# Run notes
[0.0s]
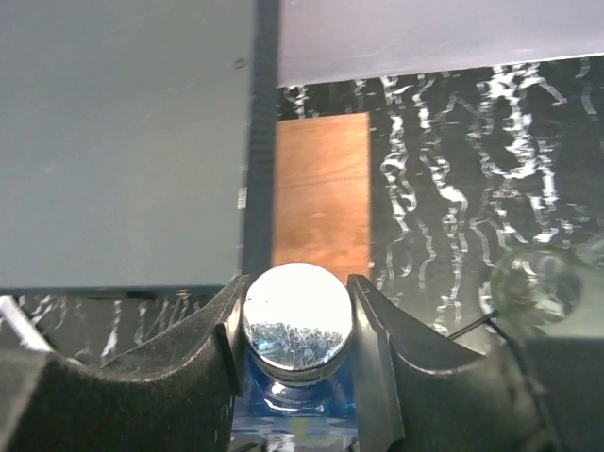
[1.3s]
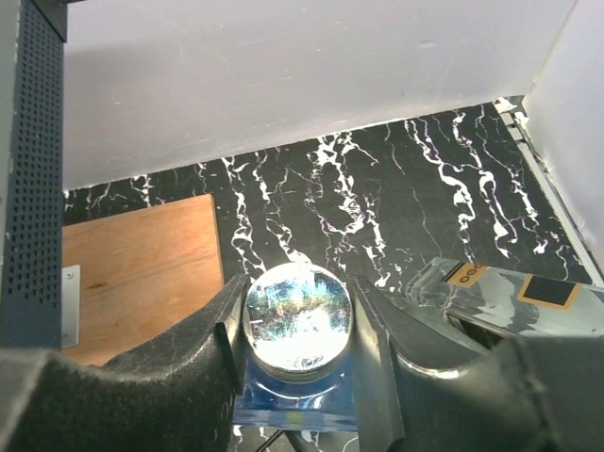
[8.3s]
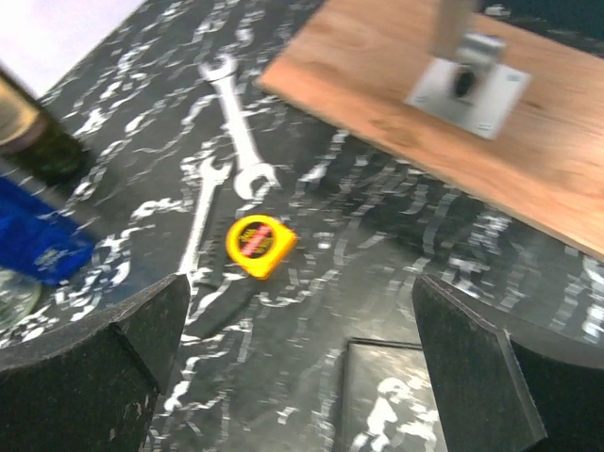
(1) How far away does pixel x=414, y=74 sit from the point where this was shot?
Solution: Around 0.473m.
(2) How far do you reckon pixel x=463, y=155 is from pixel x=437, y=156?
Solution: Around 0.027m.
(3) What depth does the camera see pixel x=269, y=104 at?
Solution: Around 0.499m.
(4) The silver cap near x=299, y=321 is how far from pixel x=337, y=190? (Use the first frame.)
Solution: Around 0.373m.
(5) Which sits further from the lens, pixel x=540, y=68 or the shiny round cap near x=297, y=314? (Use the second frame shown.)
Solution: Pixel x=540, y=68.
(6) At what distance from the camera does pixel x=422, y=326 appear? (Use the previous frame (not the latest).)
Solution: Around 0.093m.
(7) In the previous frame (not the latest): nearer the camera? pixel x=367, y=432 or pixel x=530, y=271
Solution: Pixel x=367, y=432.
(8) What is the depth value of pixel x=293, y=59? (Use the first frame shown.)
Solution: Around 0.532m.
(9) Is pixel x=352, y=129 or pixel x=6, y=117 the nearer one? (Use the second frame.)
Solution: Pixel x=6, y=117.
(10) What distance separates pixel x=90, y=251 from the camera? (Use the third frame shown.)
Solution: Around 0.448m.
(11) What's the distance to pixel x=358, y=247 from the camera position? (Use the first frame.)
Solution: Around 0.449m.
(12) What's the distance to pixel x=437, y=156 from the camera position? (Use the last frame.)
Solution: Around 0.431m.
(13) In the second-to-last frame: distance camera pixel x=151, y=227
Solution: Around 0.518m.
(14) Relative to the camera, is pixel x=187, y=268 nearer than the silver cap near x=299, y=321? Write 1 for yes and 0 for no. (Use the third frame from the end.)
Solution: 0
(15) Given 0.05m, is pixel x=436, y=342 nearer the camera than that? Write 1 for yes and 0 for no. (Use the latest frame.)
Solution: 0
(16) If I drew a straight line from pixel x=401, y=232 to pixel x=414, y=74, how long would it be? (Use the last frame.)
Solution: Around 0.194m.
